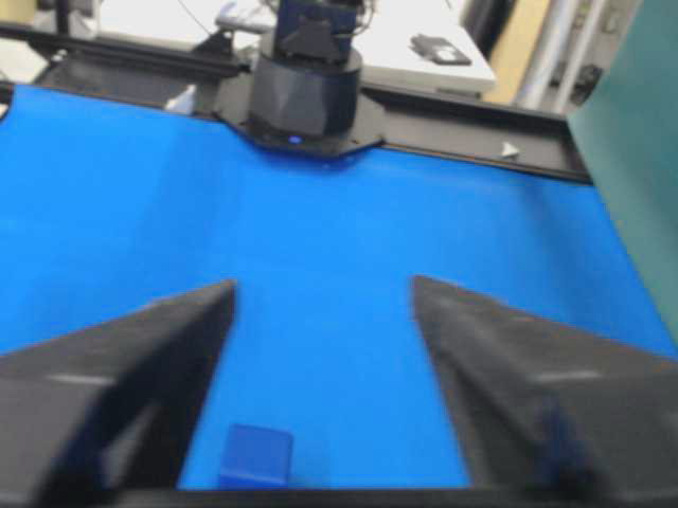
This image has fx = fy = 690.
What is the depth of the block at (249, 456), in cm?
38.4
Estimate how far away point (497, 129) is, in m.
0.897
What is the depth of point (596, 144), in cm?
84.3
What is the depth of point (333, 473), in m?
0.452
